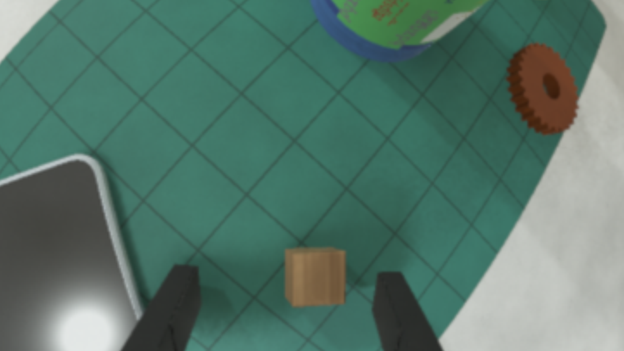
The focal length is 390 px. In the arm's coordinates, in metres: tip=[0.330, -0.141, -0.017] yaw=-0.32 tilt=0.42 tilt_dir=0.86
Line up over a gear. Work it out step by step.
Gear: at (533, 95)
Going straight down, the gripper lands at: (282, 285)
Error right in the image ≈ 0.120 m
Error up in the image ≈ 0.089 m
Image right, in the arm's axes = (cos(yaw), sin(yaw)) = (cos(-0.32), sin(-0.32)) = (0.949, -0.315)
Image up, in the arm's axes = (-sin(yaw), cos(yaw)) = (0.315, 0.949)
Move = error right × image right + error up × image up = 0.120 × (0.949, -0.315) + 0.089 × (0.315, 0.949) = (0.142, 0.047) m
Target = tip + move = (0.330, -0.141) + (0.142, 0.047) = (0.472, -0.094) m
Distance to move = √(0.142² + 0.047²) = 0.150 m
Lined up already (within 0.02 m)? 0.150 ≥ 0.02, so no
